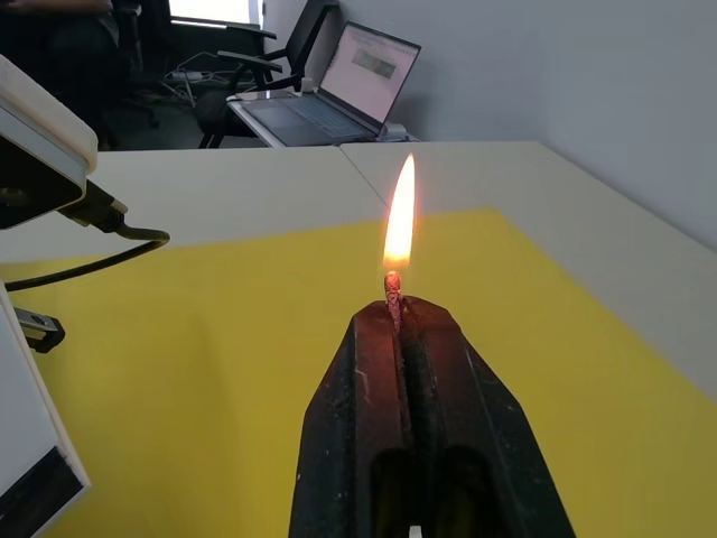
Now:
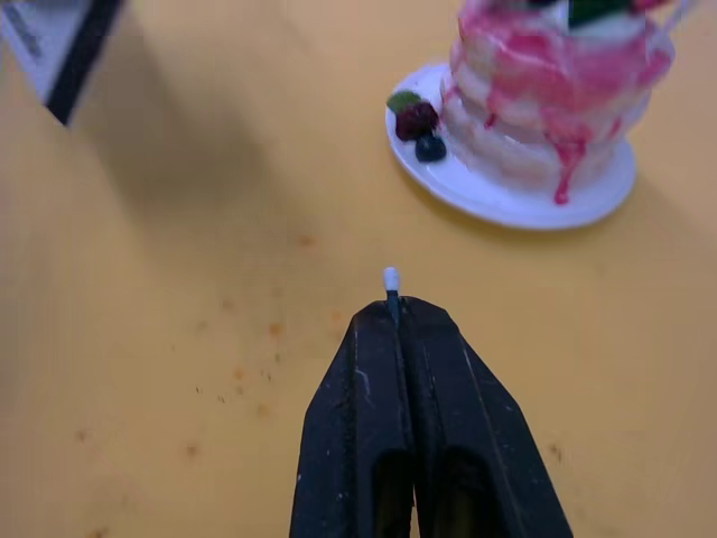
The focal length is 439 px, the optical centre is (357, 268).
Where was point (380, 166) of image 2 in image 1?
out of view
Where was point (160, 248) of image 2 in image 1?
out of view
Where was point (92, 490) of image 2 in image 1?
out of view
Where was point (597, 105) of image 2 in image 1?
out of view
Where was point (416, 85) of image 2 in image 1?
out of view
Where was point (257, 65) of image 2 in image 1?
[173, 509]
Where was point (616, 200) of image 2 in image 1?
out of view
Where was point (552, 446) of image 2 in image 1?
out of view
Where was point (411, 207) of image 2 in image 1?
out of view
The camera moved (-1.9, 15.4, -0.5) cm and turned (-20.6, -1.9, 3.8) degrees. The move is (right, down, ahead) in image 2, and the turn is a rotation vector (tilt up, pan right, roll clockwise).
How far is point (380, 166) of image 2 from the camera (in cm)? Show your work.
In image 1: out of view, so can't triangulate
Depth by eye ≈ 20.4 cm
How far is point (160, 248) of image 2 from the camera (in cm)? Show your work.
In image 1: out of view, so can't triangulate
Depth by eye ≈ 16.9 cm
